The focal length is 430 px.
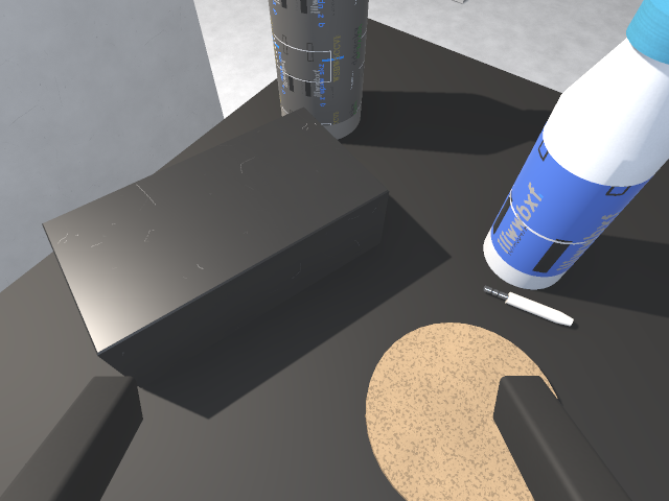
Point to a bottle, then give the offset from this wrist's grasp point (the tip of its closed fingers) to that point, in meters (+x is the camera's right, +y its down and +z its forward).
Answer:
[587, 158], offset (0.105, -0.077, 0.052)

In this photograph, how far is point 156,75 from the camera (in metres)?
0.572

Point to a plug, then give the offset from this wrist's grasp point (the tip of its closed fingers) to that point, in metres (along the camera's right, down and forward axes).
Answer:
(531, 307), offset (0.113, -0.009, 0.120)

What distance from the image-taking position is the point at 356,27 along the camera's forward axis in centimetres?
25.7

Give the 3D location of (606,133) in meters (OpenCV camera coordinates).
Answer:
(0.103, -0.044, 0.163)

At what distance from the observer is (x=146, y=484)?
0.645 ft

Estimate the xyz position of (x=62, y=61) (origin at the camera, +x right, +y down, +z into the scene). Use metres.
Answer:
(-0.294, -0.205, 0.466)

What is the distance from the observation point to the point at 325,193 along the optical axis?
226 millimetres

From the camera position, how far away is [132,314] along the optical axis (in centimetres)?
18.8

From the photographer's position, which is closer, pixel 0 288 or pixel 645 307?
pixel 645 307

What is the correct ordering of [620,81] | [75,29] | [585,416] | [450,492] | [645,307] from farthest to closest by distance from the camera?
[75,29], [645,307], [585,416], [450,492], [620,81]

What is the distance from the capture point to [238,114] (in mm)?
335

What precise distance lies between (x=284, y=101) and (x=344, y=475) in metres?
0.237

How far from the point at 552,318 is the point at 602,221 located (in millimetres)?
64

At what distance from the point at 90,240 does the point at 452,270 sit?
0.196 meters

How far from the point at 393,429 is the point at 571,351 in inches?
4.22

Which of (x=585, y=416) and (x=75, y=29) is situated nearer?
(x=585, y=416)

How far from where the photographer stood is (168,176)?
0.231m

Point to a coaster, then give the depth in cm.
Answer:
(445, 414), 21.0 cm

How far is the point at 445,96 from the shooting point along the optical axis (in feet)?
1.142
